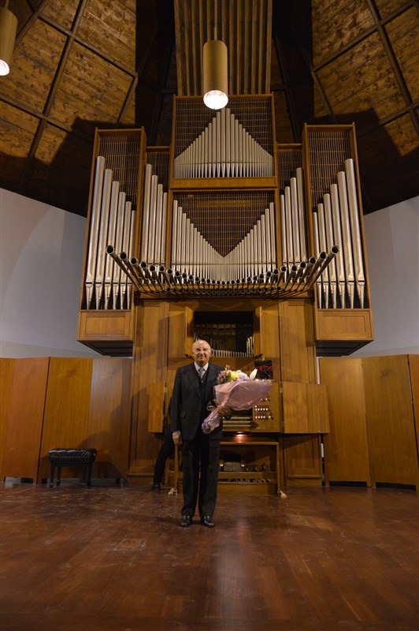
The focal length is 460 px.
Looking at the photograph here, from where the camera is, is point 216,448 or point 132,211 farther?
point 132,211

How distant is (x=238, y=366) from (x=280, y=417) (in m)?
1.17

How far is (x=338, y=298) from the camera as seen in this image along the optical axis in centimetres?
736

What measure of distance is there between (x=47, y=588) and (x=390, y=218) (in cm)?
898

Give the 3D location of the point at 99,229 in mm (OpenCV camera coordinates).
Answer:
(-1907, -1484, 7902)

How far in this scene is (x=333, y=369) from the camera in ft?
23.0

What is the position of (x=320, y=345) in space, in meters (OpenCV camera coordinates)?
(1.85, 0.51, 7.63)

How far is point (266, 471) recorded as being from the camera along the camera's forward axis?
6031 mm

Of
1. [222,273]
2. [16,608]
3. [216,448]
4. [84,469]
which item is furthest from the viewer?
[222,273]

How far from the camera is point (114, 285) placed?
7523mm

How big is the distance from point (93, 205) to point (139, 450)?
428 cm

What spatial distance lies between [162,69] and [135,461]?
7.86 meters

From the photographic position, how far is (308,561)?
2.84 m

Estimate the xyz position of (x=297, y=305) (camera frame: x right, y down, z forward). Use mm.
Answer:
(1449, -162, 7508)

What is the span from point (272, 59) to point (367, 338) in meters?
6.42

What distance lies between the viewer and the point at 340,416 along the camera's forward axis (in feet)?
22.3

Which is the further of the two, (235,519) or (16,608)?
(235,519)

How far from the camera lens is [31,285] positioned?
356 inches

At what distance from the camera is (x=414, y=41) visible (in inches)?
302

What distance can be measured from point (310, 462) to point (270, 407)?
117 cm

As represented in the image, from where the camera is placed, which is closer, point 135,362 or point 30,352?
point 135,362

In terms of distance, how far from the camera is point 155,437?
691 cm

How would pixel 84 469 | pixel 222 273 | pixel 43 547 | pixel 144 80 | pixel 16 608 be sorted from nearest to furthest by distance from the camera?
pixel 16 608, pixel 43 547, pixel 84 469, pixel 222 273, pixel 144 80
